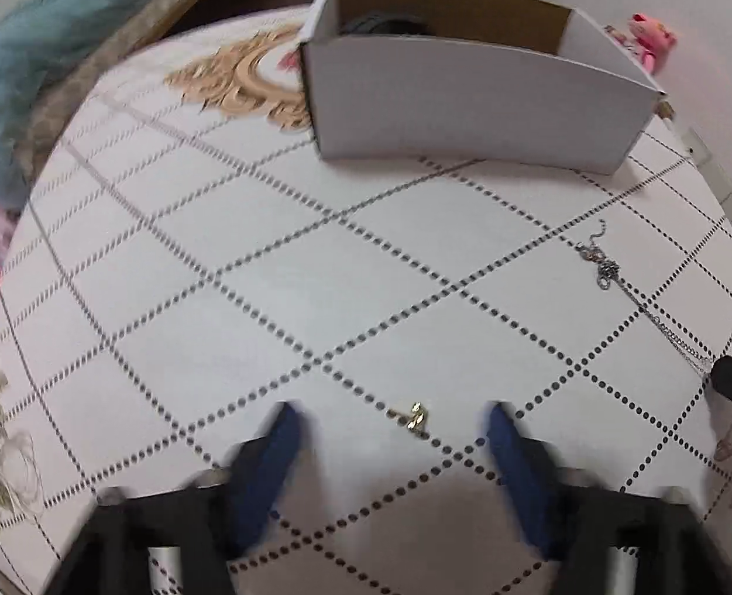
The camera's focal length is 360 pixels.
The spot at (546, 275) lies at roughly 6 inches from the camera.
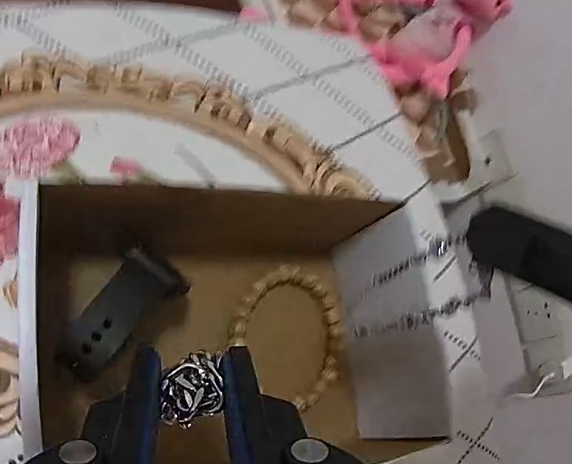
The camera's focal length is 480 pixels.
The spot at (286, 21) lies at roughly 28 inches from the camera.
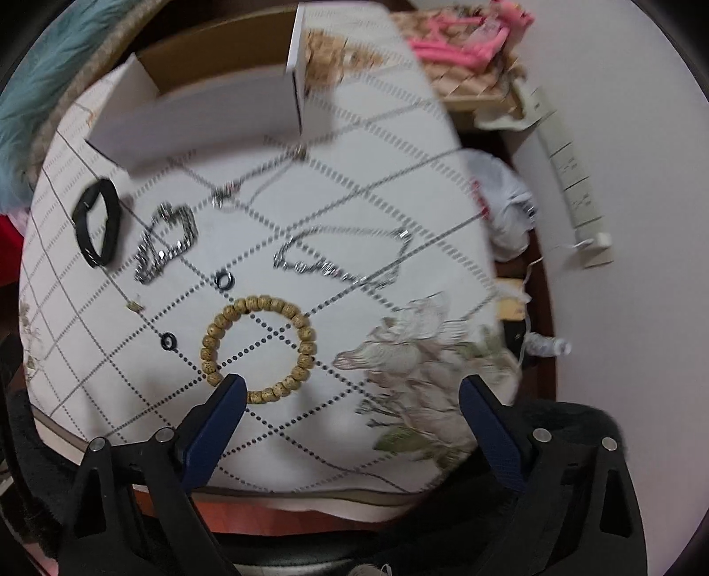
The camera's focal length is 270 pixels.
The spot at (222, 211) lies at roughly 7 inches from the camera.
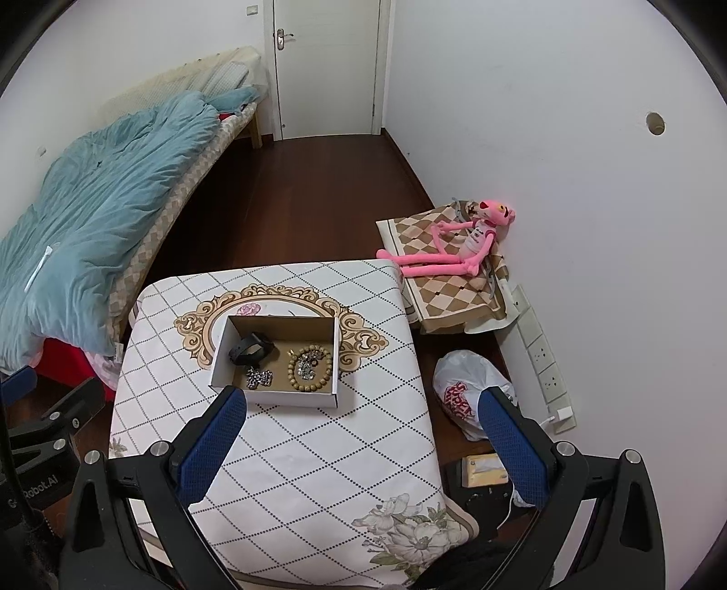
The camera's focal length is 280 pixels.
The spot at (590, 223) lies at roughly 17 inches from the camera.
